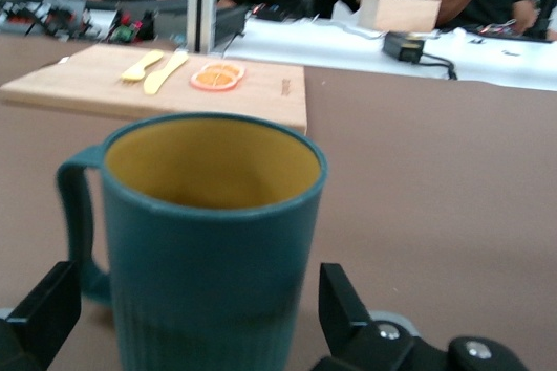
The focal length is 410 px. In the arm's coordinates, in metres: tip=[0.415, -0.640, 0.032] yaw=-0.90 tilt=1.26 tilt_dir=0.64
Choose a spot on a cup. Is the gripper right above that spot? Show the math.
Cup: pixel (211, 193)
Going straight down, the gripper lands at: (195, 350)
Gap right in the picture ≈ 0.003 m
Gap up in the picture ≈ 0.034 m
Picture right, in the arm's axes = (cos(yaw), sin(yaw)) = (cos(-0.90), sin(-0.90)) = (0.622, -0.783)
Picture up, in the arm's axes = (-sin(yaw), cos(yaw)) = (0.783, 0.622)
Move = gap right · picture right + gap up · picture up = 0.003 · (0.622, -0.783) + 0.034 · (0.783, 0.622) = (0.028, 0.019) m
New position = tip + move = (0.415, -0.640) + (0.028, 0.019) = (0.443, -0.621) m
Length of the move = √(0.028² + 0.019²) = 0.034 m
Lined up (within 0.02 m)? 0.034 ≥ 0.02, so no
